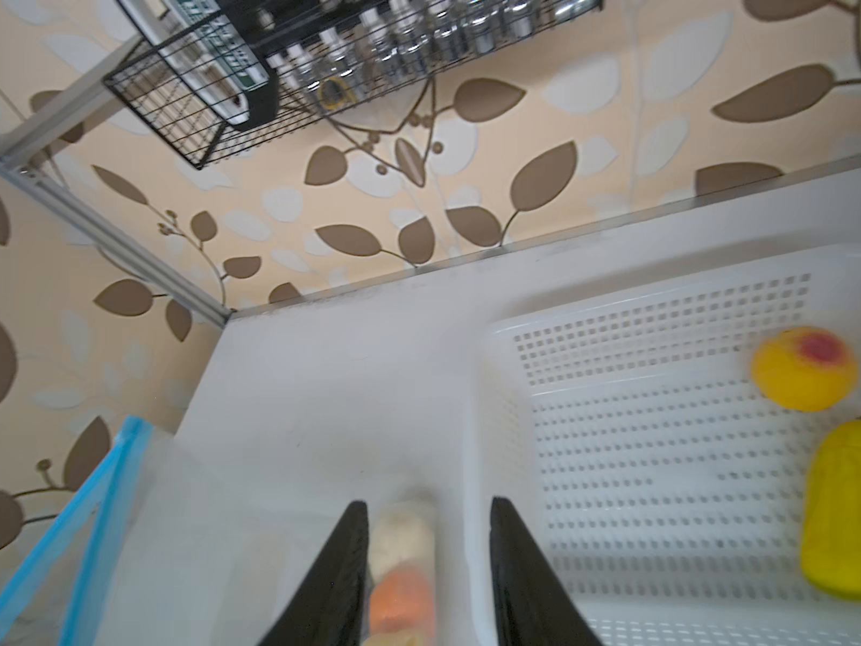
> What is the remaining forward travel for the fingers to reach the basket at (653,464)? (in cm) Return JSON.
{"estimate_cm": 18.4}
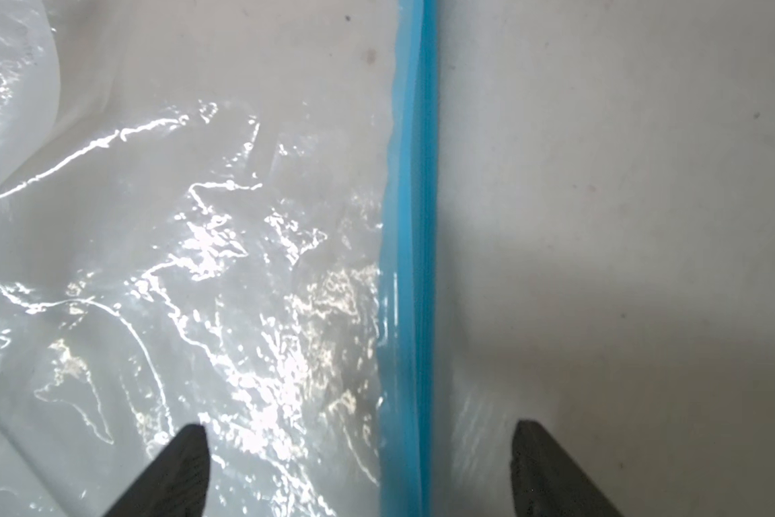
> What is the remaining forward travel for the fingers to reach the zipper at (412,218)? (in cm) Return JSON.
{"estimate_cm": 4.2}
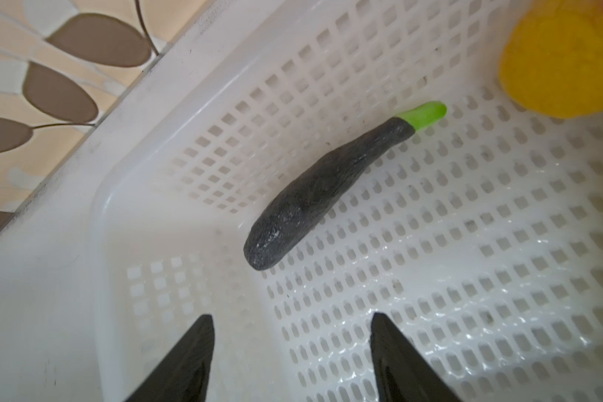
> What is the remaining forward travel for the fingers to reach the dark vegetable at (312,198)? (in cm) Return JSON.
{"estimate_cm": 8.4}
